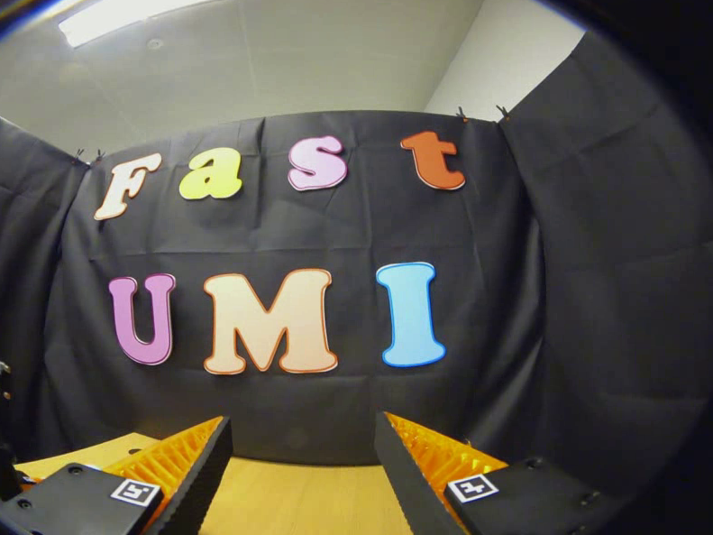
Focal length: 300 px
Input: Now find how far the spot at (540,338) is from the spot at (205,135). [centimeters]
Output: 143.5
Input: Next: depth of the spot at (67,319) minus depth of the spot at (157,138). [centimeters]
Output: -27.9
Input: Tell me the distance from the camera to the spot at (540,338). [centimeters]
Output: 73.5
